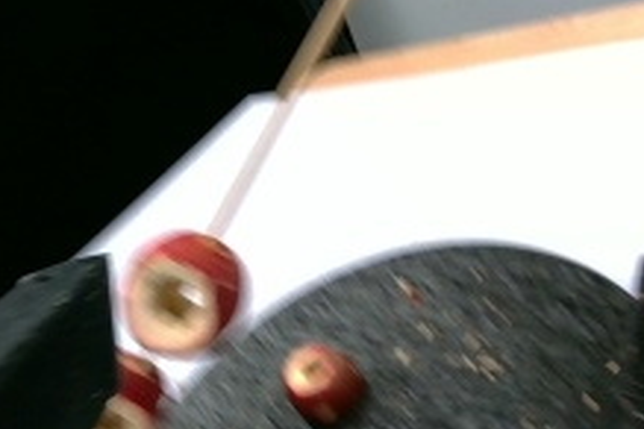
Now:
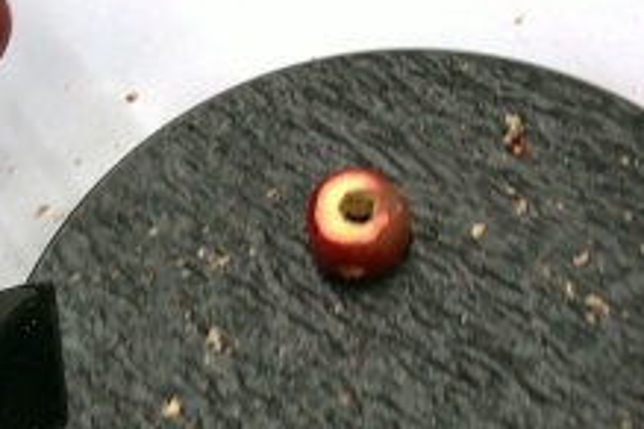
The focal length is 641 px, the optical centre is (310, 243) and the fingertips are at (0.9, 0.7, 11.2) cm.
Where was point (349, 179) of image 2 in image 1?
[305, 357]
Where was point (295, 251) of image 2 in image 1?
[292, 421]
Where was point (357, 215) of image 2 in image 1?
[315, 375]
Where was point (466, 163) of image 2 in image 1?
[386, 323]
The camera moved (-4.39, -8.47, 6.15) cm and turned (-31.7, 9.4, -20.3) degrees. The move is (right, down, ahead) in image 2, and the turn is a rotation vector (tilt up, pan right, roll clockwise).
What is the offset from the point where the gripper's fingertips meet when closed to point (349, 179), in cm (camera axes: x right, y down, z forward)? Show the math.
In image 1: (305, 357)
Lens distortion: small
Without the rotation = (305, 357) rotated by (31.7, -9.4, 20.3) degrees = (219, -35)
Disparity in y = -35 − 179 = -214 px
Pixels from centre = -35 − 243 = -278 px
Depth = (focal length × move down − pixels from centre × move ahead) / disparity = (641 × (-8.47) − (-278) × 6.15) / (-214) = (-5429.27 − (-1709.7)) / (-214) = -3719.57 / (-214) = 17.4 cm
Right of the camera = (x − centre x) × depth / focal length = (349 − 310) × 17.4 / 641 = 1.1 cm
Down from the camera = (y − centre y) × depth / focal length = (179 − 243) × 17.4 / 641 = -1.7 cm
Offset = (right, down, depth) − fingertips = (1.1, -1.7, 17.4) − (0.9, 0.7, 11.2) = (0.2, -2.4, 6.2) cm
Between the fingers? no
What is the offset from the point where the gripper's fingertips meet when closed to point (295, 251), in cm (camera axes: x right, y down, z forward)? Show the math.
In image 1: (292, 421)
Lens distortion: small
Without the rotation = (292, 421) rotated by (31.7, -9.4, 20.3) degrees = (186, 26)
Disparity in y = 26 − 251 = -225 px
Pixels from centre = 26 − 243 = -217 px
Depth = (focal length × move down − pixels from centre × move ahead) / disparity = (641 × (-8.47) − (-217) × 6.15) / (-225) = (-5429.27 − (-1334.55)) / (-225) = -4094.72 / (-225) = 18.2 cm
Right of the camera = (x − centre x) × depth / focal length = (295 − 310) × 18.2 / 641 = -0.4 cm
Down from the camera = (y − centre y) × depth / focal length = (251 − 243) × 18.2 / 641 = 0.2 cm
Offset = (right, down, depth) − fingertips = (-0.4, 0.2, 18.2) − (0.9, 0.7, 11.2) = (-1.3, -0.5, 7.0) cm
Between the fingers? no
